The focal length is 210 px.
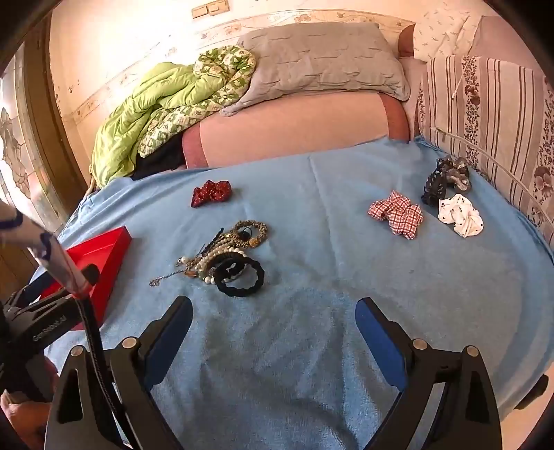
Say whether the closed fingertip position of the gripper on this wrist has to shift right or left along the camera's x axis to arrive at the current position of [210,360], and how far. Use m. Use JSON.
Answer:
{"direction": "left", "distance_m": 0.064}

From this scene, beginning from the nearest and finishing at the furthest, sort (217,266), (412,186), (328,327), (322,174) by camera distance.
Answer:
(328,327) → (217,266) → (412,186) → (322,174)

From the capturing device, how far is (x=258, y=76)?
0.522 meters

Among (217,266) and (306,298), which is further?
(217,266)

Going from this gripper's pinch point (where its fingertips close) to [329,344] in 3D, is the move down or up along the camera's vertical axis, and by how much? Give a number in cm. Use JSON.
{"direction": "down", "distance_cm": 6.3}

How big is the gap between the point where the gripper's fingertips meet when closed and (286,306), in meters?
0.100

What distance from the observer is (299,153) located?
24.95 inches

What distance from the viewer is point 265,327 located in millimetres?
204

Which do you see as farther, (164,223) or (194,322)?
(164,223)

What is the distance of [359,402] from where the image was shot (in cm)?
12.7

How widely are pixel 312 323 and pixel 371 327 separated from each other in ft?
0.381

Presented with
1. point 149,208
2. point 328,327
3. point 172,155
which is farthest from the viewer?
point 172,155

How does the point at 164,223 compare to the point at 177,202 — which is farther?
the point at 177,202

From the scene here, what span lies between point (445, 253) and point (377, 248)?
0.342 ft

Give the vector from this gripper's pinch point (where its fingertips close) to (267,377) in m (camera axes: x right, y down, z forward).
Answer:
(-0.007, 0.088, 0.033)

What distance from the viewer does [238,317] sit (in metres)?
0.219

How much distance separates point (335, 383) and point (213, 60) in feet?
2.854

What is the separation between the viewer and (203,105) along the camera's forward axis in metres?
0.581

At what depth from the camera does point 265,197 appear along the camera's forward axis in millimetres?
420

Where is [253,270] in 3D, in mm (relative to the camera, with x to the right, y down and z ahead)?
(-25, 41, 273)

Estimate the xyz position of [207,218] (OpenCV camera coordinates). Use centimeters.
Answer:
(-12.8, -3.8, 39.6)

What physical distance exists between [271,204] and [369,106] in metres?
0.515

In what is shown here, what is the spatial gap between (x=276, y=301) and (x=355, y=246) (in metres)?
0.129

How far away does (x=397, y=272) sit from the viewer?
222 millimetres

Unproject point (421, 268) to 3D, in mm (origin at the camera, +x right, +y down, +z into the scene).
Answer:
(184, 38, 216)

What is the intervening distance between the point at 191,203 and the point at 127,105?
69.3 centimetres

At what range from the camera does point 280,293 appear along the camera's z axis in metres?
0.237
